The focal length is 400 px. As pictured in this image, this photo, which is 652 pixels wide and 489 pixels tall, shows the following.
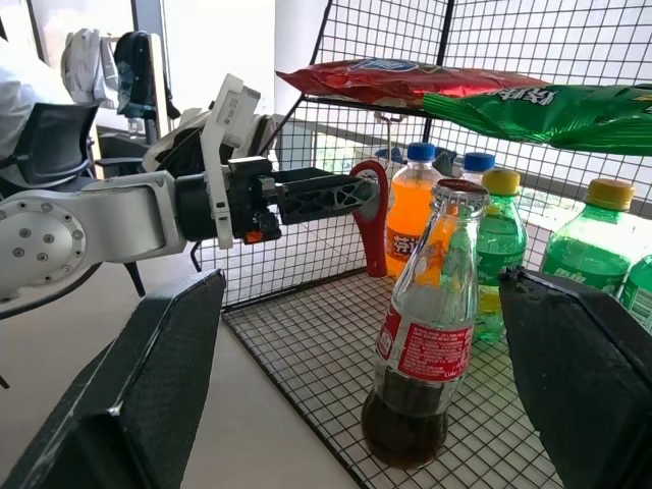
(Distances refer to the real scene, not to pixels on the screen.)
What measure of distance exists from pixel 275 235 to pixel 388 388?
0.127 m

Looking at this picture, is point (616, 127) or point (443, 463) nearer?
point (616, 127)

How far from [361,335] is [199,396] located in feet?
0.991

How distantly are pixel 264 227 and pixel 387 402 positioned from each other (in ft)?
0.459

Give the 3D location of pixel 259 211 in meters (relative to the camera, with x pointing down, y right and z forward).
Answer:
(-0.023, -0.043, 0.280)

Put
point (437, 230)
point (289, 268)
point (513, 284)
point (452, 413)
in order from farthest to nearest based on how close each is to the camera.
point (289, 268)
point (452, 413)
point (437, 230)
point (513, 284)

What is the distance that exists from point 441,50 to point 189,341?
23.47 inches

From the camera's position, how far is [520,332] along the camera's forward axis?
88 mm

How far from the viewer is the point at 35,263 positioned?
24.0 centimetres

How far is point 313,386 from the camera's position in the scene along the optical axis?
1.024 ft

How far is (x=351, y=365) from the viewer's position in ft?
1.102

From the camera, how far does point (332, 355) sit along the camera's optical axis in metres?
0.347

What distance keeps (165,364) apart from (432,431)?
22.0cm

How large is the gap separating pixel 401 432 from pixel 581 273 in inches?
7.39

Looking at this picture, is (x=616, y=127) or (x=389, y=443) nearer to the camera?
(x=616, y=127)

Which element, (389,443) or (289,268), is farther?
(289,268)

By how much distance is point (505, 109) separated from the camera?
0.199 m

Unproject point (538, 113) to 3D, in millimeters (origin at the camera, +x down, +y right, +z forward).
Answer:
(-62, 103, 190)

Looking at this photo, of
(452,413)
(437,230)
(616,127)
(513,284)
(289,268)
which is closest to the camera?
(513,284)

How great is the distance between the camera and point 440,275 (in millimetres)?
222

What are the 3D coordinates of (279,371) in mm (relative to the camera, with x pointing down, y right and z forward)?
(102, -34, 324)

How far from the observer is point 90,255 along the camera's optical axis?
25.8 centimetres

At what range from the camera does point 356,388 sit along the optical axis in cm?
31.4
